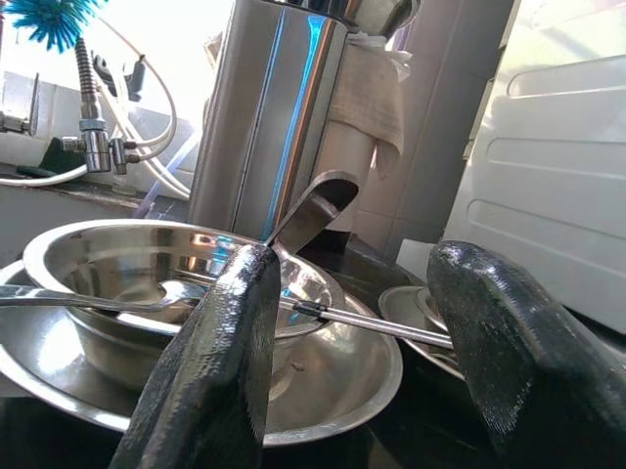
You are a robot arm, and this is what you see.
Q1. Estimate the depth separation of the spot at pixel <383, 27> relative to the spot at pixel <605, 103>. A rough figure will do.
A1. 97mm

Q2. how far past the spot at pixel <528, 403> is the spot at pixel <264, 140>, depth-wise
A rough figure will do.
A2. 298mm

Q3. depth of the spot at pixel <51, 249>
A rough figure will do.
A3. 177mm

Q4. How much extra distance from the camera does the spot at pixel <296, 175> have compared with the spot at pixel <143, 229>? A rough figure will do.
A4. 142mm

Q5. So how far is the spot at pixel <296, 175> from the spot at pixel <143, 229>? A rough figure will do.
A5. 174mm

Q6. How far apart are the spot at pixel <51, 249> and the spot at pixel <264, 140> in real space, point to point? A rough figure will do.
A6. 217mm

